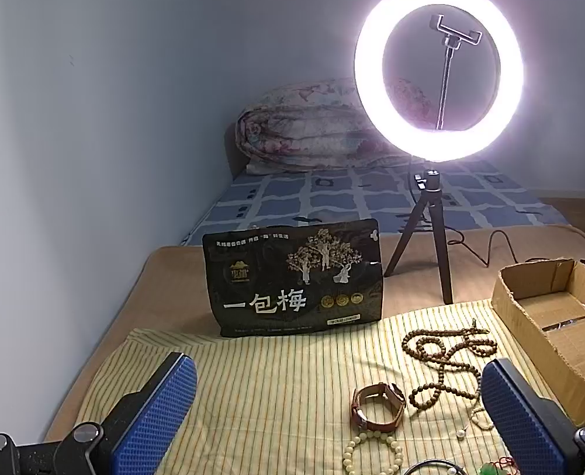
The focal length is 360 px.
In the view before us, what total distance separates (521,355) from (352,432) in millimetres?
243

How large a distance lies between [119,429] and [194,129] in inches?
39.47

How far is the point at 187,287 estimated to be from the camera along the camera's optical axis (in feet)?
2.061

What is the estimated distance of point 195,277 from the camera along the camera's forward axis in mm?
656

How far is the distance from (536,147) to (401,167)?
1030 millimetres

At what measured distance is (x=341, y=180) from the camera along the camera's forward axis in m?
1.147

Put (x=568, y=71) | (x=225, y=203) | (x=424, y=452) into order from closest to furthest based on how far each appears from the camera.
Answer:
1. (x=424, y=452)
2. (x=225, y=203)
3. (x=568, y=71)

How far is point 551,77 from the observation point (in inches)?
55.89

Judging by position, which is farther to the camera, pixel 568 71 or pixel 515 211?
pixel 568 71

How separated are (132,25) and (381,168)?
94.7 centimetres

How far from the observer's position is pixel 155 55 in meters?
0.723

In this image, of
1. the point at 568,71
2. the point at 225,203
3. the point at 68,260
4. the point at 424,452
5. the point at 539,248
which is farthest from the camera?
the point at 568,71

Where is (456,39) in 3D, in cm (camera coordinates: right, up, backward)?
(20.8, 26.9, -39.0)

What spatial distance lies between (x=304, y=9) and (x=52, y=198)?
144.7 cm

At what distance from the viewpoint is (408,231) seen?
55.7cm

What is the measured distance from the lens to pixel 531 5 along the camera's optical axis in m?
1.261

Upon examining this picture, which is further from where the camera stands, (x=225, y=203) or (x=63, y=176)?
(x=225, y=203)

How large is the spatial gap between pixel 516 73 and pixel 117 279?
737mm

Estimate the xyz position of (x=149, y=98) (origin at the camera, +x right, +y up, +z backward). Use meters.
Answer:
(-0.325, 0.311, -0.720)

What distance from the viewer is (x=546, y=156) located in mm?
1618

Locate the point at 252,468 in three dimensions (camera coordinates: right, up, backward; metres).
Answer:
(-0.046, -0.228, -0.304)

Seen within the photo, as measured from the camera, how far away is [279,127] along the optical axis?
123.9cm
